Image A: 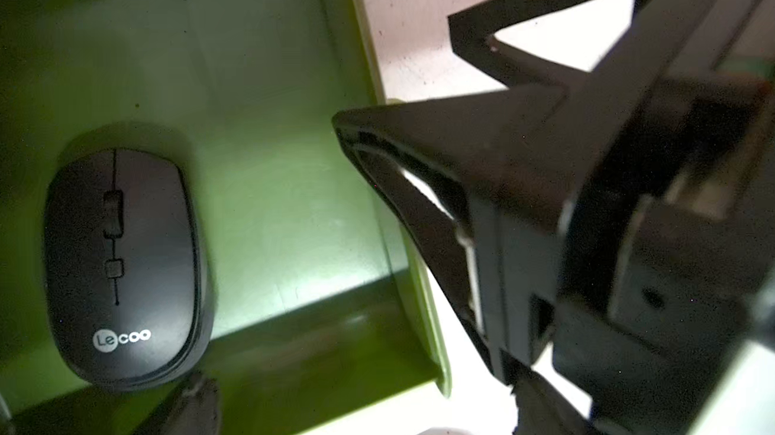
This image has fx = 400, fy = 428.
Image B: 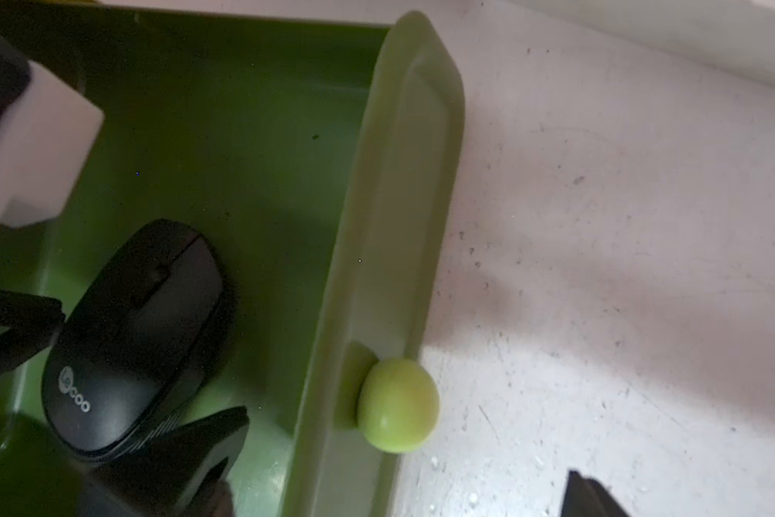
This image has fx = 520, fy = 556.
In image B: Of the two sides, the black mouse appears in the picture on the left.
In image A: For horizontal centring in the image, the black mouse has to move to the right.
